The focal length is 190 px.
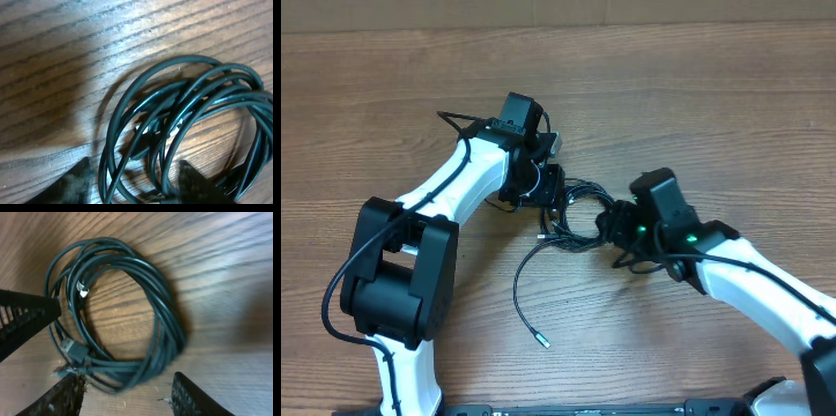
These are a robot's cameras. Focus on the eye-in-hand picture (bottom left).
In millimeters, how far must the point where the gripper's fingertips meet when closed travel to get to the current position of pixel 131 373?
66

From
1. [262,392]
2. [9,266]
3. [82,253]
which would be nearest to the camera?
[262,392]

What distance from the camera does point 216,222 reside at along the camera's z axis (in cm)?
11.6

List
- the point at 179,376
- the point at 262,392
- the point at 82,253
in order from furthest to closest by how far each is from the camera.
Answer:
the point at 82,253
the point at 262,392
the point at 179,376

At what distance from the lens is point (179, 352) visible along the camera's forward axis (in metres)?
0.137

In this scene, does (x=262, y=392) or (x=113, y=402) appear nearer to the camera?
(x=262, y=392)

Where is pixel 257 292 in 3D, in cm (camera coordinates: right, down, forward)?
(7.2, -1.3, 11.1)

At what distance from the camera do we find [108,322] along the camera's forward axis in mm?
172

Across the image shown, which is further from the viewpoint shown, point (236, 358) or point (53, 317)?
point (53, 317)

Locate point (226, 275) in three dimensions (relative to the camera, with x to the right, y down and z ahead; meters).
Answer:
(0.057, -0.025, 0.118)

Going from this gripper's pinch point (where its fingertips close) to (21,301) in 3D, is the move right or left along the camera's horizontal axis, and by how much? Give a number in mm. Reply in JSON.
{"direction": "left", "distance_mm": 81}

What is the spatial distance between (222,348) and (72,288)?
0.434 ft

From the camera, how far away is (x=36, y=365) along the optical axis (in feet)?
0.817

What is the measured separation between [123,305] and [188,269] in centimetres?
6.2

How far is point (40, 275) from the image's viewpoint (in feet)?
0.708

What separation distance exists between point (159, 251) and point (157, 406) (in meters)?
0.128

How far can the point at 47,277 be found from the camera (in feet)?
0.643

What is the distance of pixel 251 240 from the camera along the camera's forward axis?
0.109 meters

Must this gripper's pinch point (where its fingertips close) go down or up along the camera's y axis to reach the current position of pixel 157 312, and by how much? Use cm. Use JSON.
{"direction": "up", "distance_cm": 3.5}

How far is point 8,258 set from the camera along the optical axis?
9.81 inches

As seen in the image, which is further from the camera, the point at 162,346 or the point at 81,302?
the point at 81,302

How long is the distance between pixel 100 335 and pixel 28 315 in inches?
2.61

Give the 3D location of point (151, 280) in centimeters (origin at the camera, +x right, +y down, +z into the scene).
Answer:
(1.0, -2.4, 13.1)

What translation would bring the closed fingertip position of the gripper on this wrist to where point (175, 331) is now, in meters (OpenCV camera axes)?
(0.031, -0.022, 0.035)

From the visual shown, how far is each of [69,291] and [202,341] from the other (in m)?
0.126

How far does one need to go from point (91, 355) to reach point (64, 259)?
104 mm

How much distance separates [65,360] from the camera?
0.686 ft
